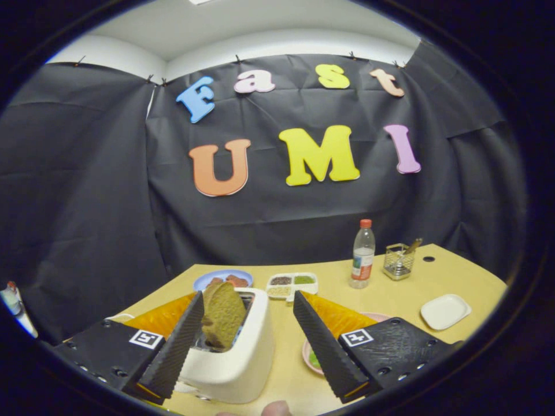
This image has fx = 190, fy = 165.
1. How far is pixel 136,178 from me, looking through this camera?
Approximately 27.8 inches.
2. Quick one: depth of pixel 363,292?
I'd say 17.3 inches.
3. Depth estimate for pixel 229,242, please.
Roughly 33.9 inches.
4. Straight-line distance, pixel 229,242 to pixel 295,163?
Around 21.1 inches, point to point.
